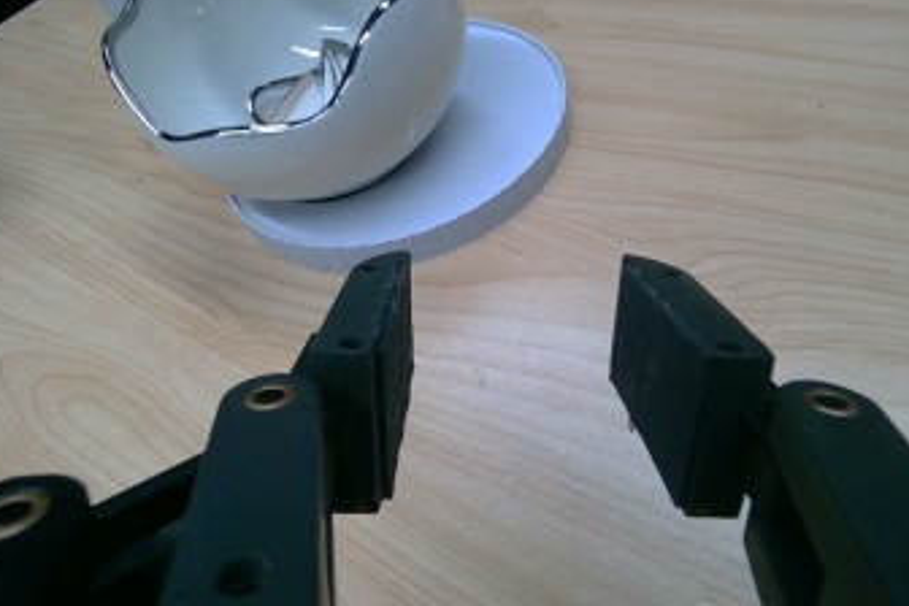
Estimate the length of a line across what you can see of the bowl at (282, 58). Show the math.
Physical span ~ 12.6 cm
Edges: (109, 78), (455, 78)
Span in pixels = 455 - 109 = 346 px
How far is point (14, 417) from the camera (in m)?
0.234
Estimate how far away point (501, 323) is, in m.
0.214
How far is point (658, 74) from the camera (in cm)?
28.2
